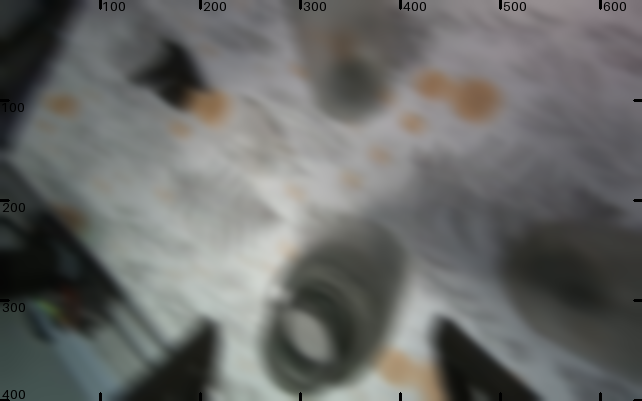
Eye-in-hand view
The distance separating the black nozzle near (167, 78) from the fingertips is 360 mm.
